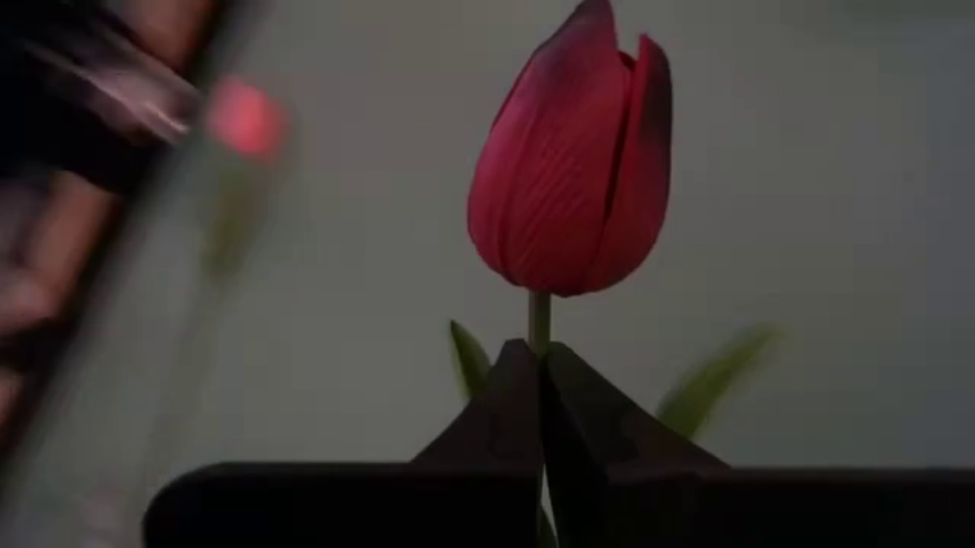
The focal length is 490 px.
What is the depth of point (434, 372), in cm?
25.3
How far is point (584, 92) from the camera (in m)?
0.08
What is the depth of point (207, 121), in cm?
40.2
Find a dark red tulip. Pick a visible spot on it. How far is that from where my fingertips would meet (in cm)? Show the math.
Where the fingertips would meet: pixel (539, 359), depth ≈ 10.9 cm
Dark red tulip: pixel (567, 159), depth ≈ 8.4 cm
Forward = object depth - fingertip depth = 8.4 - 10.9 = -2.5 cm
Right of the fingertips ≈ 0.2 cm
Down from the fingertips ≈ -3.8 cm
Straight-line distance = √(forward² + right² + down²) = √((-2.5)² + 0.2² + (-3.8)²) = 4.6 cm
